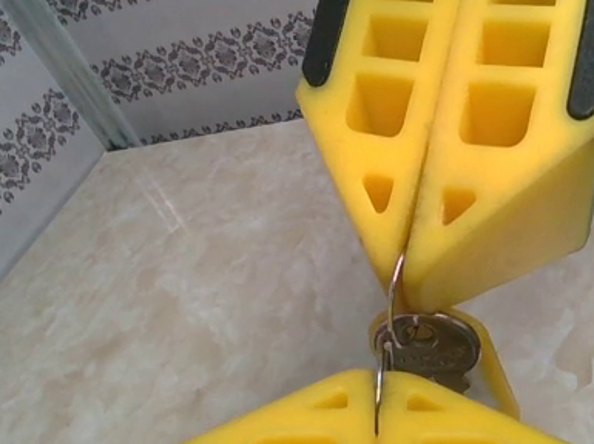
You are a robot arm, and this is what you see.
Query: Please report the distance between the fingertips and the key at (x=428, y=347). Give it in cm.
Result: 1.7 centimetres
